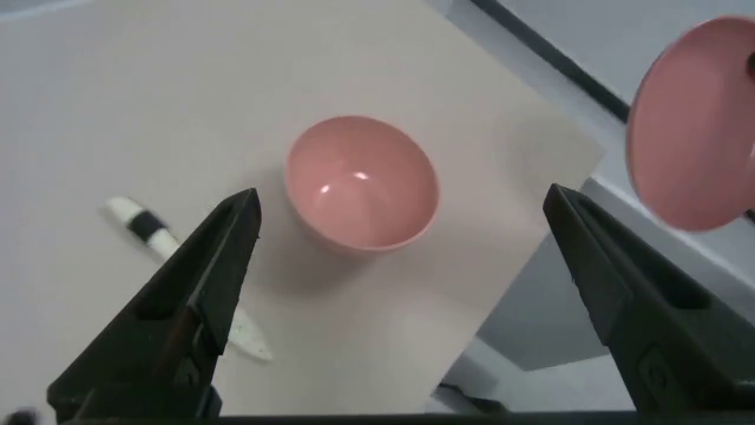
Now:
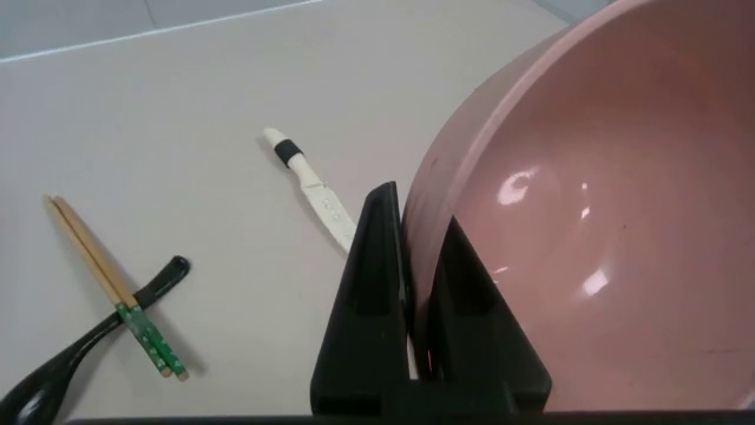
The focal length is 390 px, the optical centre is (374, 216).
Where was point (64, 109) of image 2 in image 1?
out of view
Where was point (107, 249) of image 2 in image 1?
out of view
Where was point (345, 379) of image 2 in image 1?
on the gripper
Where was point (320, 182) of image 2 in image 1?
hidden
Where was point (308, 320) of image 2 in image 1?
out of view
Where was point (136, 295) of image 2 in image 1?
out of view
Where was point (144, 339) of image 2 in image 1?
out of view
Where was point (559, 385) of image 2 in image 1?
out of view
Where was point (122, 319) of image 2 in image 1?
out of view
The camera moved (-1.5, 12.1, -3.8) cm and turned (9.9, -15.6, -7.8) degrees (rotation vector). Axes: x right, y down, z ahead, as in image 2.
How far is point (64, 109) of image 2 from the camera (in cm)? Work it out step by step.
In image 1: out of view, so can't triangulate
Estimated depth ≈ 42.7 cm
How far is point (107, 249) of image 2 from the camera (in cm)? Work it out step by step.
In image 1: out of view, so can't triangulate
Estimated depth ≈ 33.2 cm
